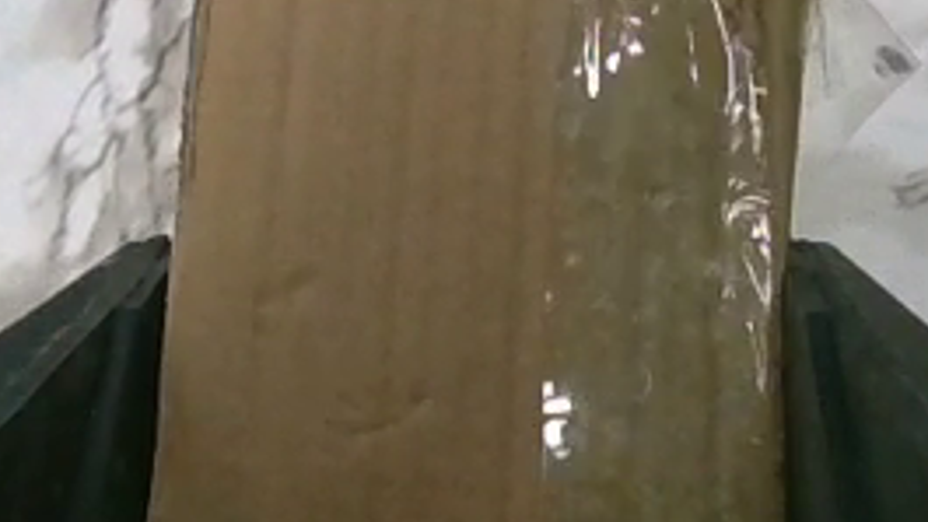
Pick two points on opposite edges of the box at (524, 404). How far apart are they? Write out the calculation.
True span ≈ 5.6 cm
Opposite edges: (161, 398), (777, 409)
Apparent span = √((777 - 161)² + (409 - 398)²) = 616 px
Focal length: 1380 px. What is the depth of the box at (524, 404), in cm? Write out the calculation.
Distance = focal length · true span / apparent span = 1380 · 5.6 / 616 = 12.5 cm
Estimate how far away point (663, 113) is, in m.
0.133
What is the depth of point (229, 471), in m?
0.123
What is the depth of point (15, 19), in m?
0.380
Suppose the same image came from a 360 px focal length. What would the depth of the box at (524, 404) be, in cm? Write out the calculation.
Distance = focal length · true span / apparent span = 360 · 5.6 / 616 = 3.3 cm
